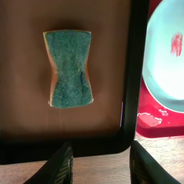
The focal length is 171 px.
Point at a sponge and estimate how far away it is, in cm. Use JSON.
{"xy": [70, 69], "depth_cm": 19.6}
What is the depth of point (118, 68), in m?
0.242
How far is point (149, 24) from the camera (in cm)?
22.9
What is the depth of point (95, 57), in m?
0.230
